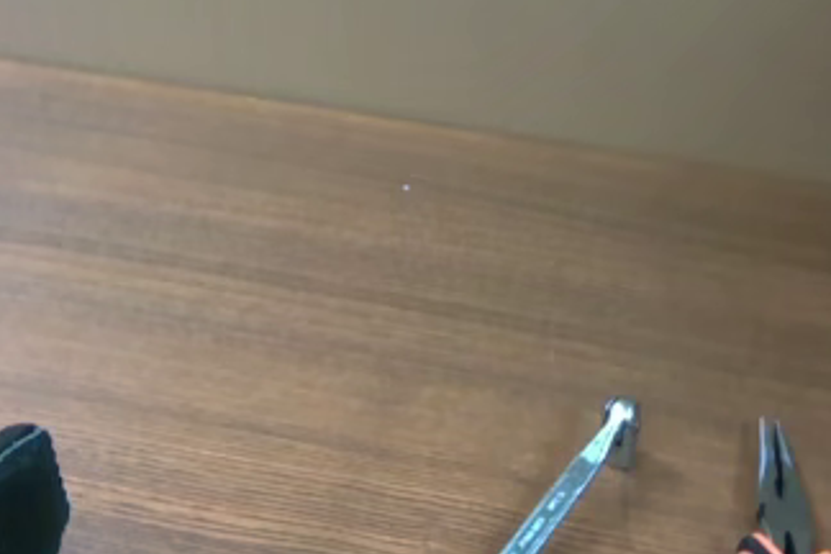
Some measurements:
### Determine whether the slim silver metal open-ended wrench is within 40 cm of the end-effector fingertips. (yes/no)
yes

